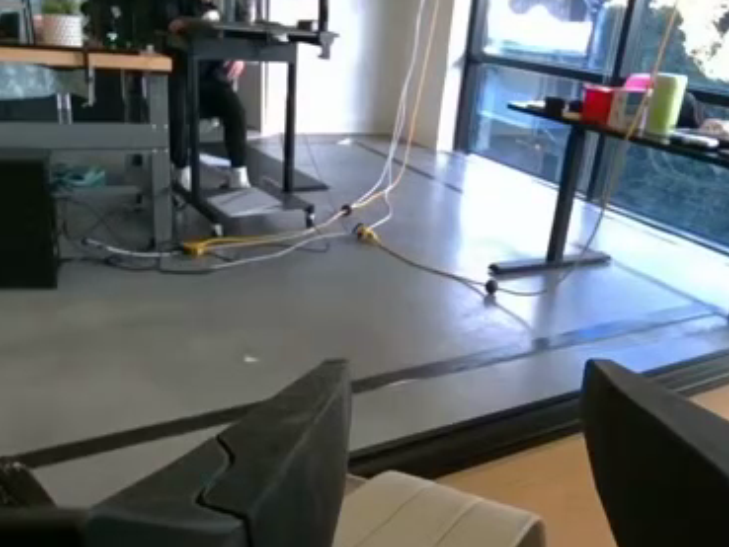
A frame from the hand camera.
Relative to the camera, the spot at pixel (x=222, y=378) sits at a depth of 2.05 m.
distance from the spot at pixel (x=680, y=336) to the spot at pixel (x=554, y=540) is roughly 2.55 m
The range from the camera to the spot at pixel (x=554, y=540) is 0.33 m.
The distance from the spot at pixel (x=186, y=330) to the spot at pixel (x=222, y=378) is 0.36 m.
The spot at pixel (x=311, y=68) is farther from the camera than the spot at pixel (x=176, y=415) by 3.01 m.
